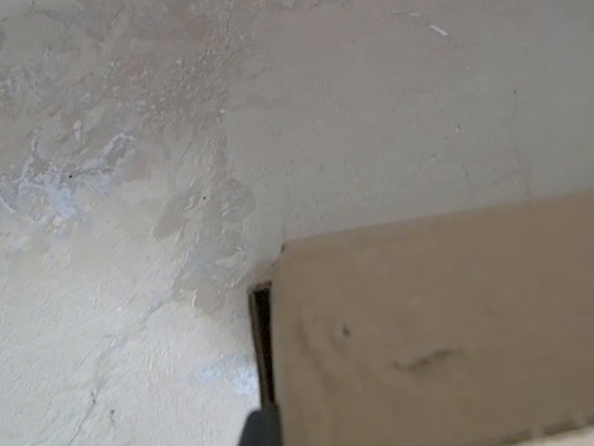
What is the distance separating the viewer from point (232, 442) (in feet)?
0.894

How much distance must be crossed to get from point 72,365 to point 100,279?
36 millimetres

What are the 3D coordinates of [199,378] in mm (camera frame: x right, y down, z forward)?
(-44, 62, 272)

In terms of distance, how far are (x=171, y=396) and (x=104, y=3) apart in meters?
0.176

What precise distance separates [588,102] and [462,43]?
6.8 centimetres

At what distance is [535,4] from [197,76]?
6.92 inches

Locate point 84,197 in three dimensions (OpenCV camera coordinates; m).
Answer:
(-0.100, -0.012, 0.271)

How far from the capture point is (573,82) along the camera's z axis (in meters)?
0.286

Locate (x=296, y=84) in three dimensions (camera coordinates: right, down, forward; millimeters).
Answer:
(-1, -65, 278)

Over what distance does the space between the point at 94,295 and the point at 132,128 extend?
73 millimetres

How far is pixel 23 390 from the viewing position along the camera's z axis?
268 millimetres

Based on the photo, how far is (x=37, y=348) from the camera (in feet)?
0.880

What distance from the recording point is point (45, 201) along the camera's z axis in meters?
0.269

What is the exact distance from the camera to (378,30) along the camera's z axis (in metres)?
0.281

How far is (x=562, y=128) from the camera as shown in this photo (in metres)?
0.285

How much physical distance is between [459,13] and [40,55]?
0.690ft

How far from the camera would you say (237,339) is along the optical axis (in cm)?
27.3

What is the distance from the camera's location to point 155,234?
272 millimetres
